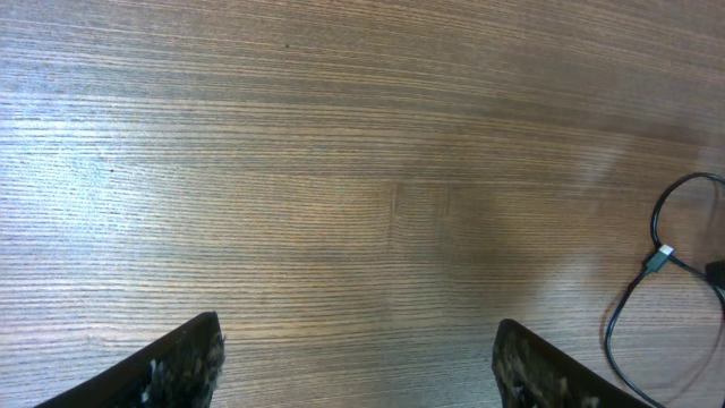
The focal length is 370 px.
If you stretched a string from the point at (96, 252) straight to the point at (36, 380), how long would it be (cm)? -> About 6.9 cm apart.
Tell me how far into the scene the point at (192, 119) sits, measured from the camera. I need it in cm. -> About 20.1 cm from the camera.
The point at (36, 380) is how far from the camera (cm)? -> The point at (36, 380) sits about 18.5 cm away.
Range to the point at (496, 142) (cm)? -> Approximately 25.3 cm.
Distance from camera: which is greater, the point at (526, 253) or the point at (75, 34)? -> The point at (526, 253), by depth.
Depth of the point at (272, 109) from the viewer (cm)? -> Approximately 21.2 cm.
